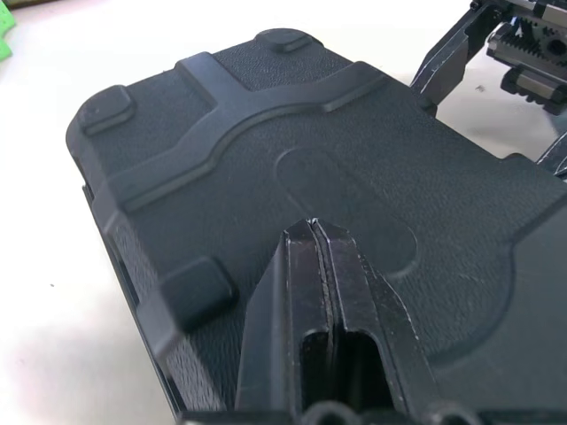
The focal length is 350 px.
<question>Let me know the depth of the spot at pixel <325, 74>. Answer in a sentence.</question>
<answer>The camera depth at the spot at pixel <325, 74> is 15.6 centimeters.</answer>
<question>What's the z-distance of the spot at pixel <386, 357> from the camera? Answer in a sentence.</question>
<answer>From the lens, the spot at pixel <386, 357> is about 5.5 centimeters away.</answer>
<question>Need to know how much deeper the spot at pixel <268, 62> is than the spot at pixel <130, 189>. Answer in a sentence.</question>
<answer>From the camera, the spot at pixel <268, 62> is more distant than the spot at pixel <130, 189> by 4.6 centimeters.</answer>
